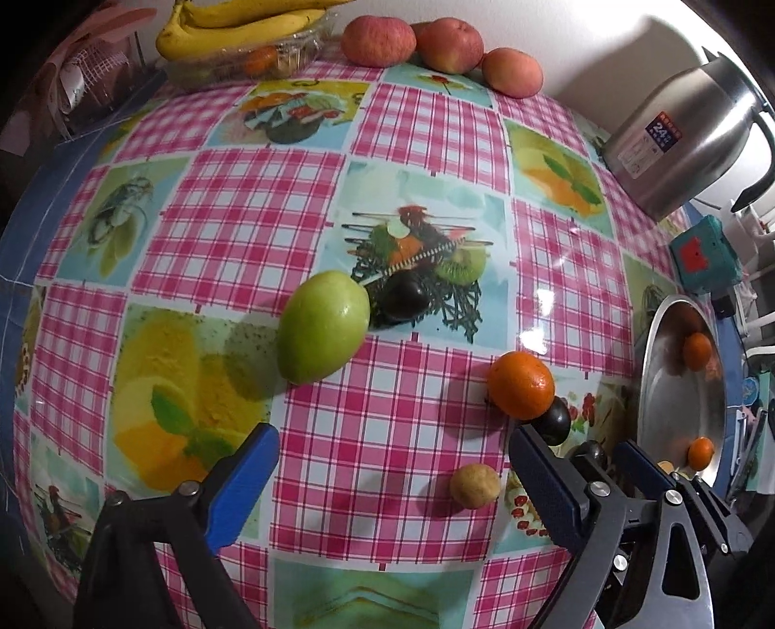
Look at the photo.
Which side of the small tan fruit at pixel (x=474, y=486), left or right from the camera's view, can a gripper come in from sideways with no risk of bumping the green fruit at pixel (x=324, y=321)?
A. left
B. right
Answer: B
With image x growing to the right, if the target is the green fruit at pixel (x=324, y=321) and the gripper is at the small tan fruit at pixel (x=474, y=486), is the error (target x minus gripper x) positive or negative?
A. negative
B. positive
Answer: A
